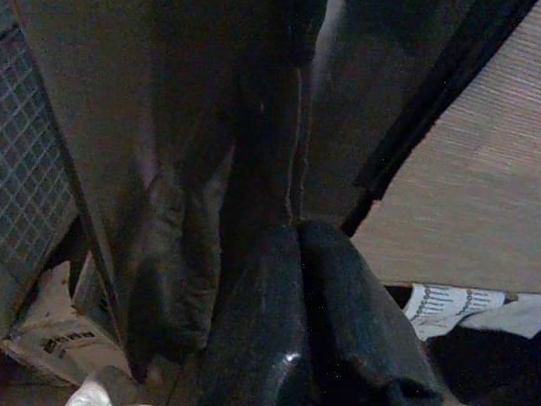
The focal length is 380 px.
Comparing how far the spot at <477, 235> and the spot at <60, 50> are from the camera, the farther is the spot at <477, 235>.
The camera depth at the spot at <479, 5> is 119 millimetres.
Comparing the spot at <540, 295> and the spot at <465, 158>, the more distant object is the spot at <540, 295>.
From the lens, the spot at <488, 41> is about 125 millimetres away.
